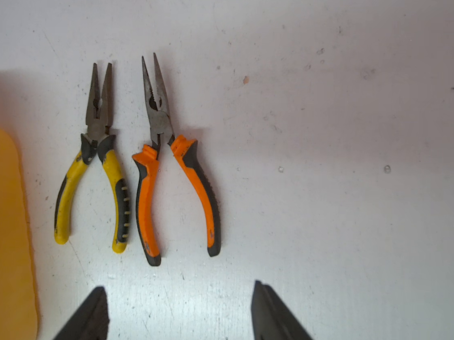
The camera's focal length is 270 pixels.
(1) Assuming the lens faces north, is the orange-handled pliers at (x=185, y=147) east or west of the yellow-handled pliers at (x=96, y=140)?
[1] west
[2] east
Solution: 2
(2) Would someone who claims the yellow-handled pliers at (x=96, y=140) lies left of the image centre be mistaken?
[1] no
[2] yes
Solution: 1
